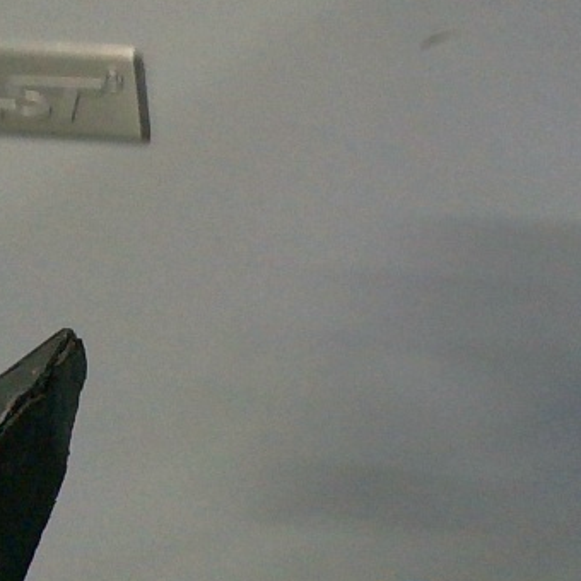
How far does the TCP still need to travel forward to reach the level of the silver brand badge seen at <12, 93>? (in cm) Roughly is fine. 13cm
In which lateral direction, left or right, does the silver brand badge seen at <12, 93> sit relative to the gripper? left
